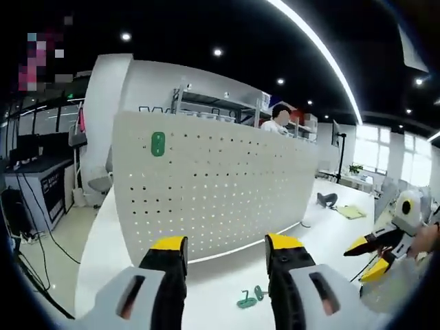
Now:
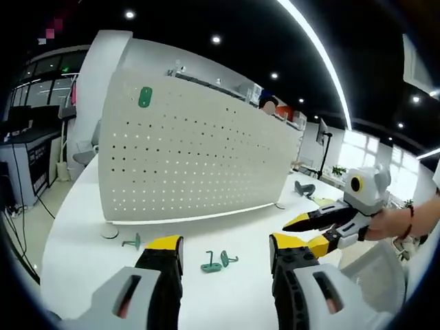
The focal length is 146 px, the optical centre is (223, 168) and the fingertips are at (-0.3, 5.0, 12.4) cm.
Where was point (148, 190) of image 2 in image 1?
[172, 228]
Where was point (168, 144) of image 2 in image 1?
[185, 181]
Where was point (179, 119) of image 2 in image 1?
[193, 158]
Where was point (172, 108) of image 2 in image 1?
[188, 149]
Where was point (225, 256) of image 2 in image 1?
[259, 290]
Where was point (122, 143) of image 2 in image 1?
[139, 184]
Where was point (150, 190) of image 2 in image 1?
[176, 228]
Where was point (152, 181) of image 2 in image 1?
[176, 219]
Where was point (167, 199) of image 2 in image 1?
[194, 234]
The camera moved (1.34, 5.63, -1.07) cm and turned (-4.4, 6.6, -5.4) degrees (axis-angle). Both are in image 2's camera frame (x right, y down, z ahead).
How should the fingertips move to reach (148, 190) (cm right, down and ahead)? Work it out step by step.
Match in image 1: (172, 228)
Lens distortion: too large to triangulate
Depth by eye ≈ 31.4 cm
Right of the camera ≈ -18.1 cm
Down from the camera ≈ 5.2 cm
Offset = (right, down, depth) − fingertips = (-18.1, 5.2, 31.4) − (-0.3, 5.0, 12.4) = (-17.8, 0.2, 19.0) cm
Between the fingers? no
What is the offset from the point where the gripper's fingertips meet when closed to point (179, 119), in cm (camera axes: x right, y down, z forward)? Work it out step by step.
Match in image 1: (193, 158)
Lens distortion: too large to triangulate
Depth by eye ≈ 30.3 cm
Right of the camera ≈ -9.8 cm
Down from the camera ≈ -11.0 cm
Offset = (right, down, depth) − fingertips = (-9.8, -11.0, 30.3) − (-0.3, 5.0, 12.4) = (-9.5, -16.0, 17.9) cm
Between the fingers? no
